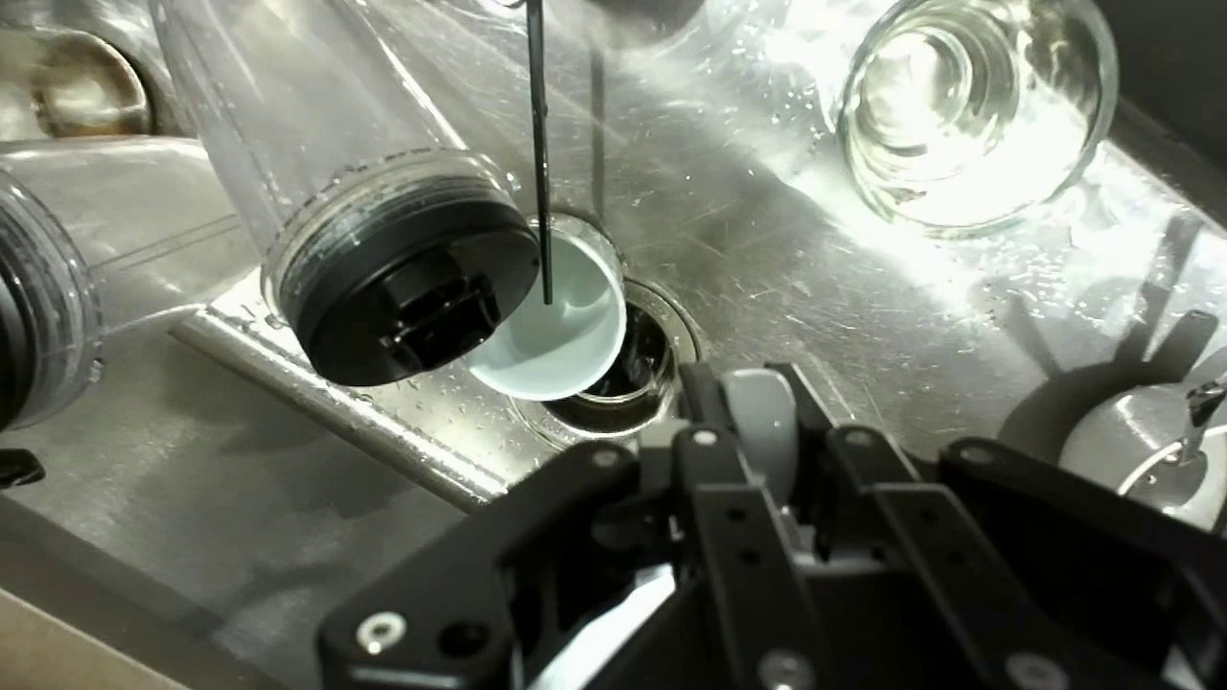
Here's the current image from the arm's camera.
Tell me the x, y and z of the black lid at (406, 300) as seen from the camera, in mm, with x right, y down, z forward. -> (-69, -16, 231)
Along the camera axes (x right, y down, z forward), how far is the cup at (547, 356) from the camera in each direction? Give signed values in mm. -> (-38, 4, 381)
